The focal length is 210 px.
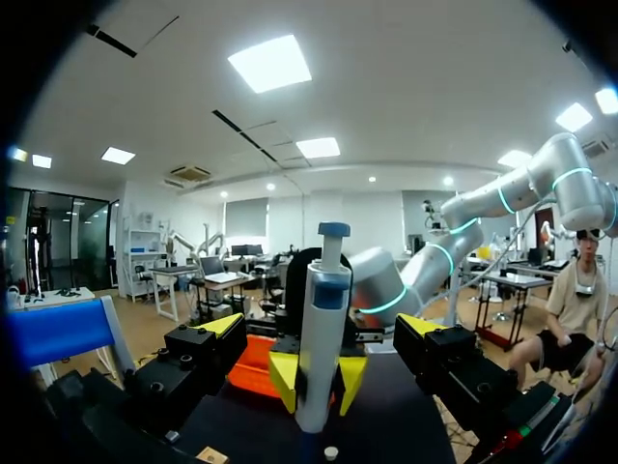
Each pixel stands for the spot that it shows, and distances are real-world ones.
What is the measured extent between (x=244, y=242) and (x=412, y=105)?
16.718ft

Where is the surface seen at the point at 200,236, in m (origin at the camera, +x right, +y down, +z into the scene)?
(-3.374, -0.164, 5.160)

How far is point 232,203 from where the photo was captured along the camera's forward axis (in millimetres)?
5539

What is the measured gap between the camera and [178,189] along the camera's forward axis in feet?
14.07

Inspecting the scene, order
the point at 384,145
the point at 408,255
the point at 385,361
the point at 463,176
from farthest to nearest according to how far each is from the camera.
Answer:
1. the point at 408,255
2. the point at 463,176
3. the point at 384,145
4. the point at 385,361

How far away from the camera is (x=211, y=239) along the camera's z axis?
3.07 m

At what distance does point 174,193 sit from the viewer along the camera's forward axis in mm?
4250

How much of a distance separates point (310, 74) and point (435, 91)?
127.4 centimetres

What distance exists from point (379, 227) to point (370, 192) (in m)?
0.92

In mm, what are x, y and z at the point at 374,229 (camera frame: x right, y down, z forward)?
(1401, -315, 5048)

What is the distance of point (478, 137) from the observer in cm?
201.5

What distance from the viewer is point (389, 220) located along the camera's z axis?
5002 mm

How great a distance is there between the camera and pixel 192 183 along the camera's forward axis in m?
4.12

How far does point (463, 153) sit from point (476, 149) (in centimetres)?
26.8

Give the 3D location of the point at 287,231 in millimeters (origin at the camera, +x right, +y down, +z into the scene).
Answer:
(-824, -277, 5346)

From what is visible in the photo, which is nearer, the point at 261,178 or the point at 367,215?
the point at 261,178

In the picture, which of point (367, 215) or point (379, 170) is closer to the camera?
point (379, 170)

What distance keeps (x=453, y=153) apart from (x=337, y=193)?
3075 millimetres

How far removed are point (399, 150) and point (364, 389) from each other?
3.36 m

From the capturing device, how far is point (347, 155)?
3.28 metres

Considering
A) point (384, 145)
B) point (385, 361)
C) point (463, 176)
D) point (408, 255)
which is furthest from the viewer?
point (408, 255)

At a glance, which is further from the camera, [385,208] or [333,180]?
[385,208]

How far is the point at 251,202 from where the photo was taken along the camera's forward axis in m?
5.46
